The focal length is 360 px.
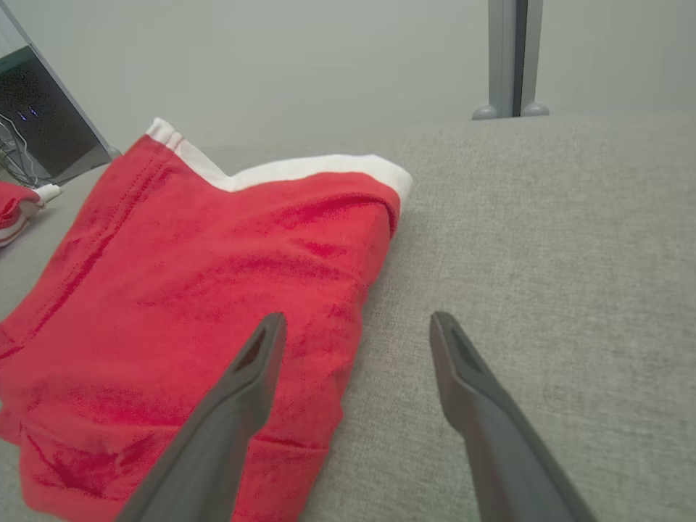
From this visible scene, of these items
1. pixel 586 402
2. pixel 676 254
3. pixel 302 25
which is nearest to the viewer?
pixel 586 402

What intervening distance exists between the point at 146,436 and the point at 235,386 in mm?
54

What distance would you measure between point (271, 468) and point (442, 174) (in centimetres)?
19.2

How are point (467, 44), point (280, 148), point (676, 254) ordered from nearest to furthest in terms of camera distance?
point (676, 254) < point (280, 148) < point (467, 44)

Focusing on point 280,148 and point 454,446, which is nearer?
point 454,446

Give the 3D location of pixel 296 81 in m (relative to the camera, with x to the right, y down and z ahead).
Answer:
(-0.094, -0.321, 0.667)

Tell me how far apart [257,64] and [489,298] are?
26.69 inches

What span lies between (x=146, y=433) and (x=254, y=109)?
742 millimetres

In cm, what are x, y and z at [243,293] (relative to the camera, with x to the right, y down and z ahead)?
(-3.9, 1.2, 13.1)

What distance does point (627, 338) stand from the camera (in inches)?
4.67

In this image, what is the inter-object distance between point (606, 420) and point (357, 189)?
0.396 feet

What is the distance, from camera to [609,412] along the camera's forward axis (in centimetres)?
10.4

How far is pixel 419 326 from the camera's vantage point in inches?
5.71

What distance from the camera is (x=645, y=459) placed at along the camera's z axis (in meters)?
0.093

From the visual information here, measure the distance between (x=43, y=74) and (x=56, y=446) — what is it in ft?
7.186

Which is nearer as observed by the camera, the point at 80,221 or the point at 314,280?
the point at 314,280

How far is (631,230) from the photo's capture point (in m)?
0.154

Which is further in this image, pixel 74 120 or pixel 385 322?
pixel 74 120

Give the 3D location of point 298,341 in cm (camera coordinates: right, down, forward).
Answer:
(-1.7, 2.7, 11.8)

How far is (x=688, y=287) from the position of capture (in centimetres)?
12.7

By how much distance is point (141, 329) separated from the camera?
132mm

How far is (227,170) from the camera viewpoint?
33.5 centimetres

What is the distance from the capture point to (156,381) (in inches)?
4.54
